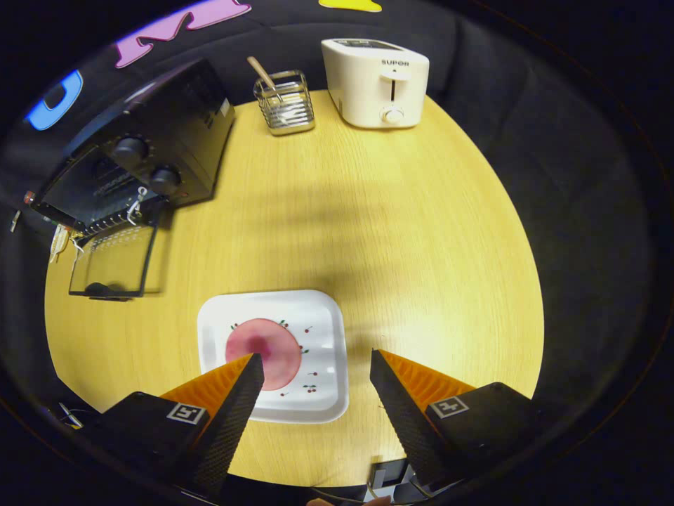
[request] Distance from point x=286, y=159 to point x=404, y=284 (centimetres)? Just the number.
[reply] 24.4
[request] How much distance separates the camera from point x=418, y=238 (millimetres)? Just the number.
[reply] 246
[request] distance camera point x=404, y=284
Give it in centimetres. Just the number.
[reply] 23.2
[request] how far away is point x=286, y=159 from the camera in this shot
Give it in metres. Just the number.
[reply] 0.296
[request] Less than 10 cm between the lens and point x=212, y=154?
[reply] No.
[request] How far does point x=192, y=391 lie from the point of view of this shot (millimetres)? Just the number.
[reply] 77
